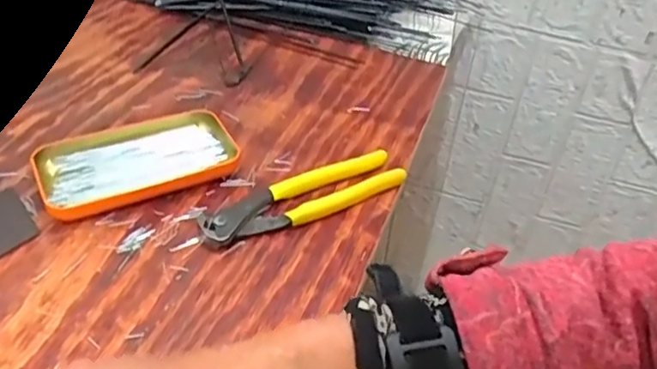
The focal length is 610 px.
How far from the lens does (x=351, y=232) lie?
454 millimetres

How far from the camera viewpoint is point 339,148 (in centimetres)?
53.4

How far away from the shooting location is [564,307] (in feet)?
0.950

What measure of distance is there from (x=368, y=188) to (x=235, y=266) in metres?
0.124

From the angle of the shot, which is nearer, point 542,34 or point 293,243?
point 293,243

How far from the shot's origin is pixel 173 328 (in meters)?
0.375

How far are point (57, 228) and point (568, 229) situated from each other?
855 millimetres

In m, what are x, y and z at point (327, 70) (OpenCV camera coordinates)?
(-0.001, -0.118, 0.633)

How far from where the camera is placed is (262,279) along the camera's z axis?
41.2 centimetres

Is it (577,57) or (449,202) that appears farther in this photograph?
(449,202)

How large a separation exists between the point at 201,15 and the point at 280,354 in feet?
1.713

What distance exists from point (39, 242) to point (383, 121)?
31.6 cm

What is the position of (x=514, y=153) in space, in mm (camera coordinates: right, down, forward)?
(301, -51, 991)

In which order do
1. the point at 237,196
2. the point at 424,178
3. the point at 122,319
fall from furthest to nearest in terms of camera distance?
1. the point at 424,178
2. the point at 237,196
3. the point at 122,319

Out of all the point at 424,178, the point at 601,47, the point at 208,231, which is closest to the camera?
the point at 208,231

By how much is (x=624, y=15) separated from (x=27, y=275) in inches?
31.36

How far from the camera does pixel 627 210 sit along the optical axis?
0.985 m

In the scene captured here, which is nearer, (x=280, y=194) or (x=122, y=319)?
(x=122, y=319)

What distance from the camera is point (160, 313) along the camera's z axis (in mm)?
382

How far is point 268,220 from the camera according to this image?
444mm

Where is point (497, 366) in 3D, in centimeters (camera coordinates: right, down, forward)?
(7.8, 8.5, 28.5)

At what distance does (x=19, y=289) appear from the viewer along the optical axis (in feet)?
1.283

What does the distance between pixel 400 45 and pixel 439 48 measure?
5.9 cm
